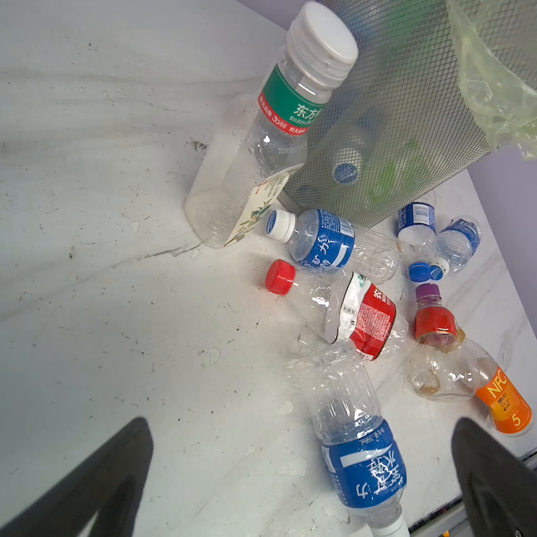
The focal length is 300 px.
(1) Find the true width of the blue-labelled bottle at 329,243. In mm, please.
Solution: 57 millimeters.
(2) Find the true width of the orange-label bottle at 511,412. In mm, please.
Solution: 49 millimeters.
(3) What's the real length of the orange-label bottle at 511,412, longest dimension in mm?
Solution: 76 millimeters.
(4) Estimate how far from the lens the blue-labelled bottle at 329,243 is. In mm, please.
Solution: 316 millimeters.
